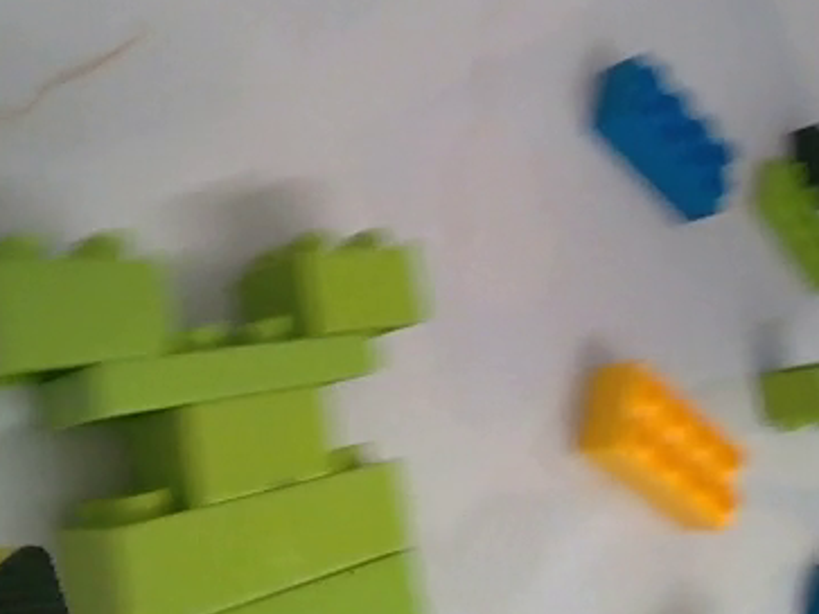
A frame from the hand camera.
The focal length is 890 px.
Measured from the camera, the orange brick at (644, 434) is 27.9 centimeters away.
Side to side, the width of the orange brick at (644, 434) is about 3.4 centimeters.
